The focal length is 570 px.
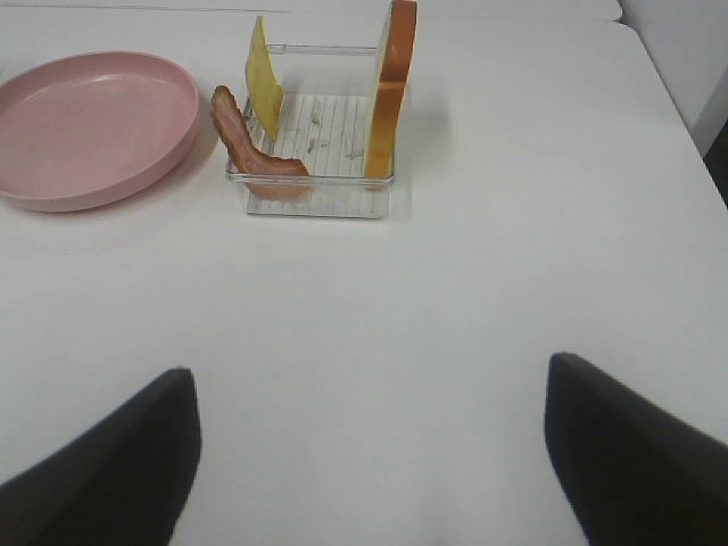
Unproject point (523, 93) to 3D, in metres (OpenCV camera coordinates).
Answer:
(0.163, -0.162, 0.584)

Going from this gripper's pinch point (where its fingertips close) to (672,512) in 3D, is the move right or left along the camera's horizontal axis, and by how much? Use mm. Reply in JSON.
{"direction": "right", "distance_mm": 41}

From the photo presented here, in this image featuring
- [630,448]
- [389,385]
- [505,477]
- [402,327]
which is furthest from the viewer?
[402,327]

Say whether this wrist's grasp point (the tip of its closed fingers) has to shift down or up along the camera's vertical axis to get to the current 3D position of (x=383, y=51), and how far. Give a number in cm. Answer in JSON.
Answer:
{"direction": "up", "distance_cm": 17.9}

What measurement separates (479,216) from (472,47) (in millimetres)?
257

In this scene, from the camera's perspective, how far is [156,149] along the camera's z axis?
0.520 meters

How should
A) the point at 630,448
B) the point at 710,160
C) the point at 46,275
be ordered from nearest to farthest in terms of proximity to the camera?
the point at 630,448, the point at 46,275, the point at 710,160

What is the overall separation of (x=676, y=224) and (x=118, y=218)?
45.9cm

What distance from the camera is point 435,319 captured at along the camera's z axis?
0.412m

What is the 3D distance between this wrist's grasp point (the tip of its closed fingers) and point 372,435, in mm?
251

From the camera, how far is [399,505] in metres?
0.330

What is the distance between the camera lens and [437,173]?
0.510 m

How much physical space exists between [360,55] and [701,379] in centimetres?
39.8

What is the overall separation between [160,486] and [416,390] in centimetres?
29.1

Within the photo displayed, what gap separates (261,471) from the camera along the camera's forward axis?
343 mm

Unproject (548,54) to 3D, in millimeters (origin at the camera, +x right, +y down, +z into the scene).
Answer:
(203, -218, 628)

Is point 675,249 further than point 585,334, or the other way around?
point 675,249

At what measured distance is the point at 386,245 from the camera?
456 millimetres

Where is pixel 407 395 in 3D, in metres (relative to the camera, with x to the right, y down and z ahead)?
(0.029, 0.094, 0.374)

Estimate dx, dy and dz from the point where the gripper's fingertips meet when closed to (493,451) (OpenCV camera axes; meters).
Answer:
(0.079, 0.090, 0.230)

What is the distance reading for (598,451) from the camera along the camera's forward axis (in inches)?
3.81

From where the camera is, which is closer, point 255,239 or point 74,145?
point 255,239

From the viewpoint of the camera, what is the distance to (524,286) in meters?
0.431

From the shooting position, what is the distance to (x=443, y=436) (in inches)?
14.03

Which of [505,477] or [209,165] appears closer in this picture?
[505,477]

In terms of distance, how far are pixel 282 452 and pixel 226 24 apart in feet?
1.681

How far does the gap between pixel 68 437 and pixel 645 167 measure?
0.501 meters
